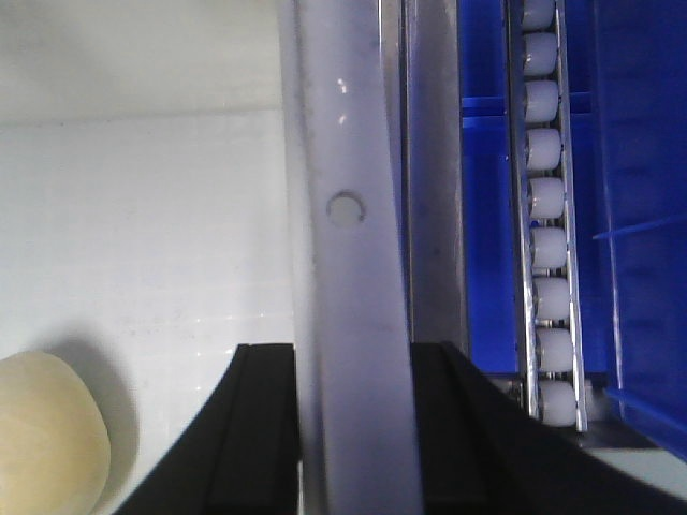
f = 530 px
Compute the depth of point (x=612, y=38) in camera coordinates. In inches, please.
13.0 in
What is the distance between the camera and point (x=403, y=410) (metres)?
0.080 m
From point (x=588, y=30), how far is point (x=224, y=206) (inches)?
10.9 in
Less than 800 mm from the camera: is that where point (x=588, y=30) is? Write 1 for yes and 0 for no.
1
